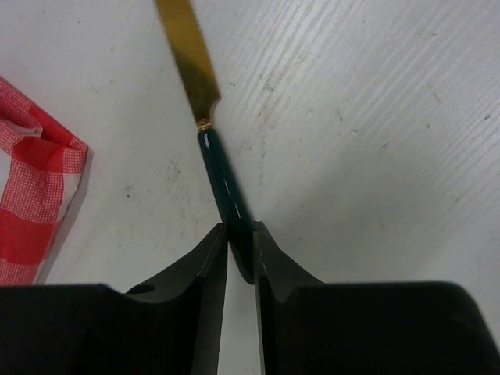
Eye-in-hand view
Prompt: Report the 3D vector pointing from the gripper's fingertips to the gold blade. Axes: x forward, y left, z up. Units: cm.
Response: [-0.7, 2.9, 9.9]

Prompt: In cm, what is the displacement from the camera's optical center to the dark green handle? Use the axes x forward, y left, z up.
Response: [15.2, 0.8, -1.3]

